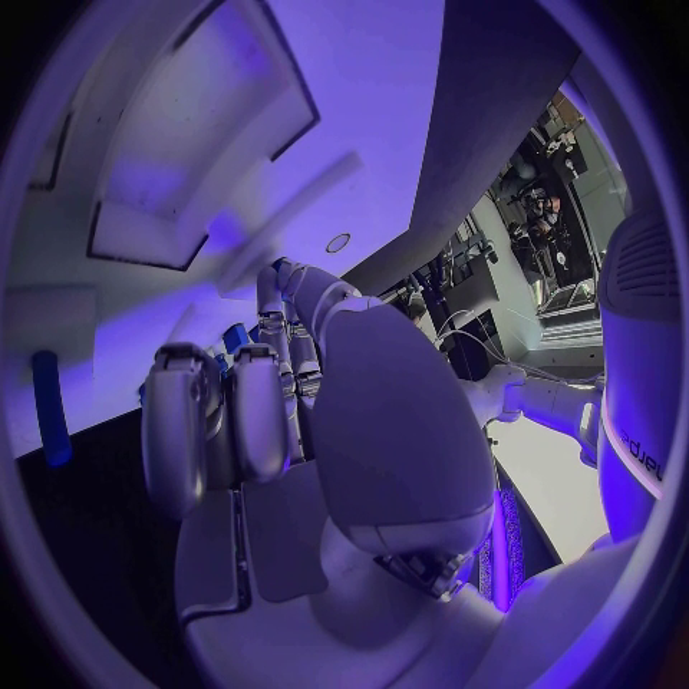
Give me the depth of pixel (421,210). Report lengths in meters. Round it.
Approx. 0.20m.

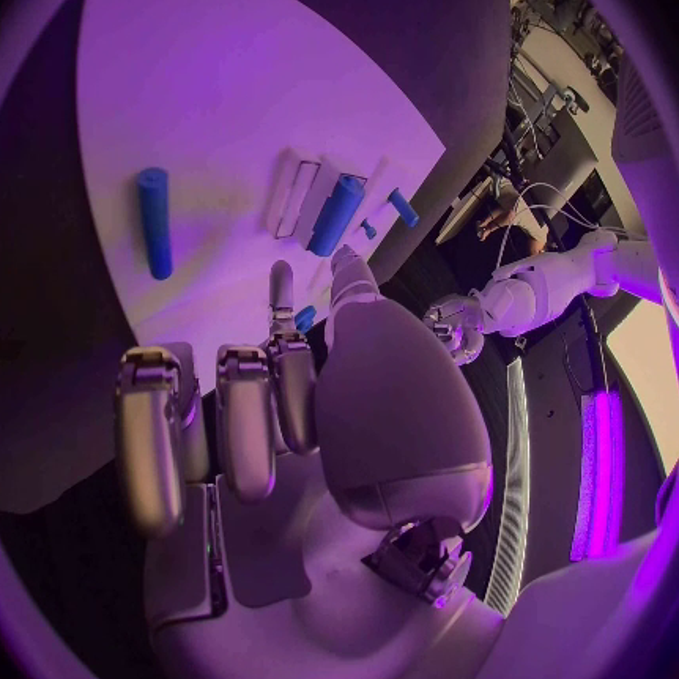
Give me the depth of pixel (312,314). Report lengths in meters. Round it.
Approx. 0.37m.

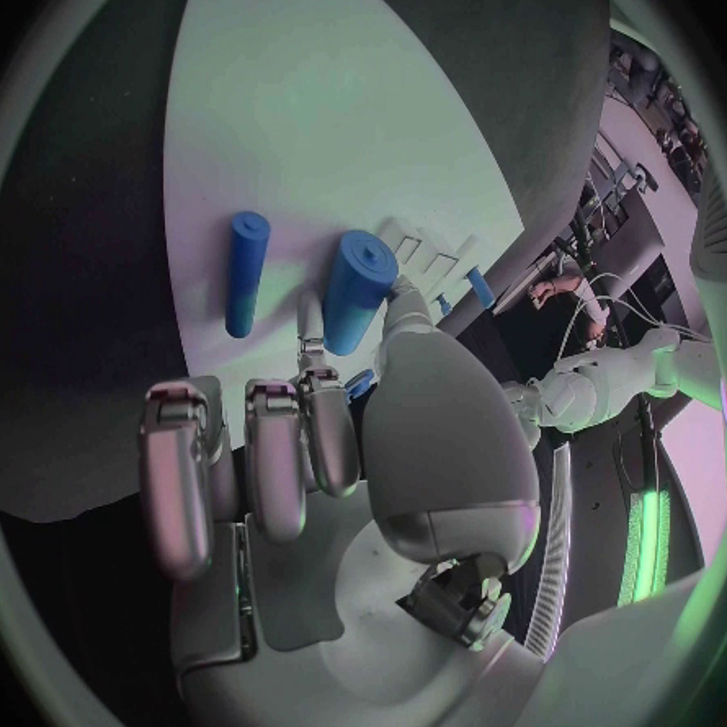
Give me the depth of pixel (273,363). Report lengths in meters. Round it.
Approx. 0.17m.

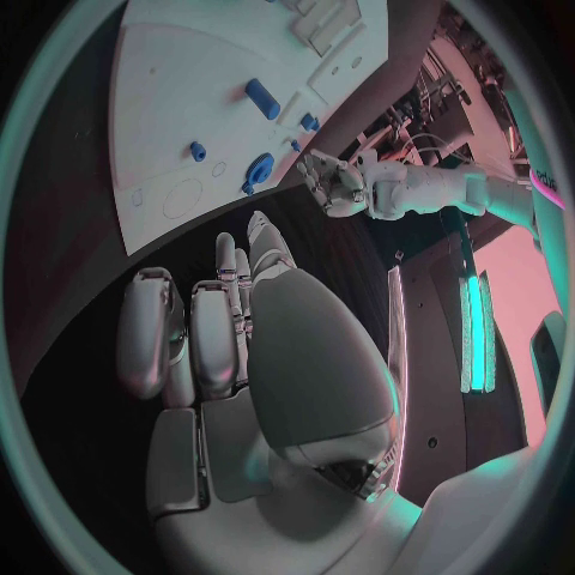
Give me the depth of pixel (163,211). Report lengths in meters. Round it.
Approx. 0.17m.

